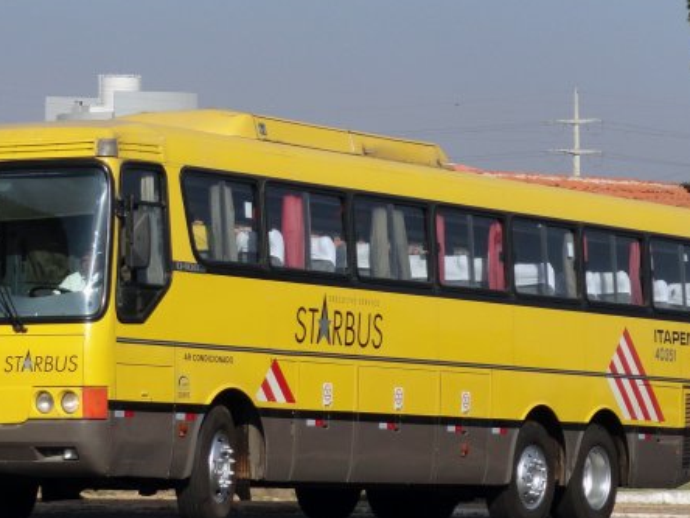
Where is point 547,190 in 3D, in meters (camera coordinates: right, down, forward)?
(2.18, -0.74, 23.76)

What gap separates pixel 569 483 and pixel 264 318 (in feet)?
17.9

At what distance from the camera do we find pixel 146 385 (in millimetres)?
17437

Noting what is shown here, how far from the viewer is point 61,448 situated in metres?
17.0

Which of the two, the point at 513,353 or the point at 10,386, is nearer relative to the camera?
the point at 10,386

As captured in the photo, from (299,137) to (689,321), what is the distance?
7008 mm

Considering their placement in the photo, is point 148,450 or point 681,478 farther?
point 681,478

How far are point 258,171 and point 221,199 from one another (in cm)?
72

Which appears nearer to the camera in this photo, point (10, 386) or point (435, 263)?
point (10, 386)

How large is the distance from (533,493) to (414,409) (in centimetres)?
230

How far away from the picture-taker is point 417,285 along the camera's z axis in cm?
2121

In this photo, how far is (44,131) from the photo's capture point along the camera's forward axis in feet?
58.2

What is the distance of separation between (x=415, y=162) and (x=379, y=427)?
324 cm

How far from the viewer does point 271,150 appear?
1958 centimetres

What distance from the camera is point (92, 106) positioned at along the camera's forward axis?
25510 millimetres

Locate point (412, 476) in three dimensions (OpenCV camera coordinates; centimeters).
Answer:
(64, 206, 2085)

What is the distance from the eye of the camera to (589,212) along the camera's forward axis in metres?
24.2

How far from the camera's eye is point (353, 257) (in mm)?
20305

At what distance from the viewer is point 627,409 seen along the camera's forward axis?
24400 mm

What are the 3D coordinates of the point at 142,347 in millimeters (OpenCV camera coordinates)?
(-1605, 701, 17389)

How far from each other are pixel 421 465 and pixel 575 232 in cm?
401
